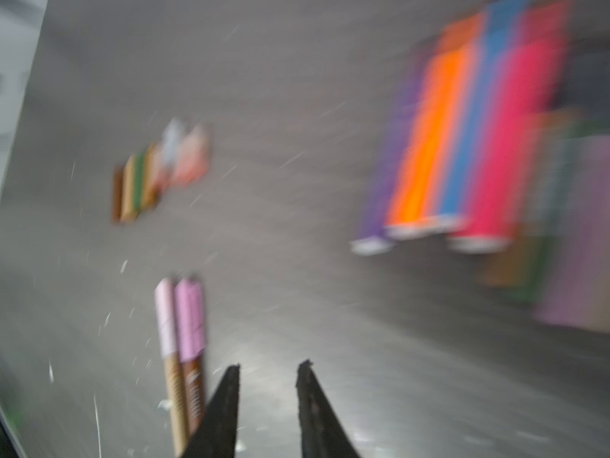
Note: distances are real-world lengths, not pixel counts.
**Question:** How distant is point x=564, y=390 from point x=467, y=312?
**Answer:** 44 millimetres.

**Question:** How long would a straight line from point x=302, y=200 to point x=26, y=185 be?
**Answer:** 494 millimetres.

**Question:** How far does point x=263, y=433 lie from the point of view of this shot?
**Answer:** 175 millimetres.

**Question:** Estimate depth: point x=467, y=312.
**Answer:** 147 millimetres.

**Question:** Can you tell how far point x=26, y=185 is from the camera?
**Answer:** 366 millimetres.

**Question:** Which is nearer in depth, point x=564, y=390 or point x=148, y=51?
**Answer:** Point x=564, y=390.

